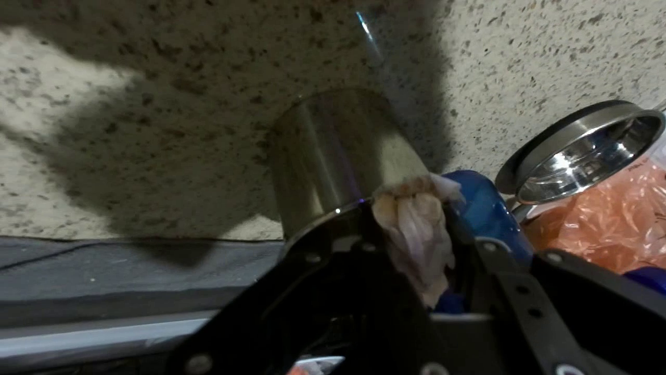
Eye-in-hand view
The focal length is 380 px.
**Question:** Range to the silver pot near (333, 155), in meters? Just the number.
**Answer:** 0.183

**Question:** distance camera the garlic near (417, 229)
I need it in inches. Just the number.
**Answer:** 5.8

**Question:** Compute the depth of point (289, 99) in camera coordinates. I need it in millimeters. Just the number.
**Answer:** 209

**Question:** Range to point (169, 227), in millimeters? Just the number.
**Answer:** 277

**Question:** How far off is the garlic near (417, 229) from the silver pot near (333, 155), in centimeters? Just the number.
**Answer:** 5.8

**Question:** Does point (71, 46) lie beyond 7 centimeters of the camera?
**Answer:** yes

